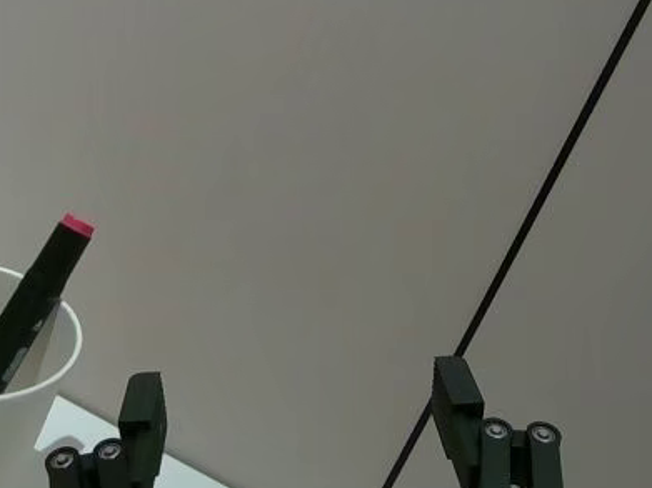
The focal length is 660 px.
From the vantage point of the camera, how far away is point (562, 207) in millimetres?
281

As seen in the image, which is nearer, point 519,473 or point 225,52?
point 519,473

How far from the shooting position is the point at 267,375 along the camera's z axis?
348 mm

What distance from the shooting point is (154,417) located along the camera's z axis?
0.153 m

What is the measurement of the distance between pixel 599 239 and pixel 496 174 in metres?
0.050

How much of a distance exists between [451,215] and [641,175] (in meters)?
0.077

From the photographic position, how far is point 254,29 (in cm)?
28.9

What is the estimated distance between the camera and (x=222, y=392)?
1.179 ft

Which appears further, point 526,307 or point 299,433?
point 299,433

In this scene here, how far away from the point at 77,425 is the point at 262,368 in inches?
4.60

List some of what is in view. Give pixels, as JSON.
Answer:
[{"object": "thin black cord", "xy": [574, 137]}]

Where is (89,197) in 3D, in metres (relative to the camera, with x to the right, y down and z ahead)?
(-0.127, -0.025, 0.342)

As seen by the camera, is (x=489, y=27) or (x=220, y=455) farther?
(x=220, y=455)

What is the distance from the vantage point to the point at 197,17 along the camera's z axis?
0.965 feet

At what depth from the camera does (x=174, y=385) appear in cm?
36.7

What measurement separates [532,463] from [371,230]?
176 mm

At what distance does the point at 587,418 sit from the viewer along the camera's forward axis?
30.9 cm

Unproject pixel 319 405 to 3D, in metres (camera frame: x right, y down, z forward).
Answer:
(-0.004, 0.083, 0.346)
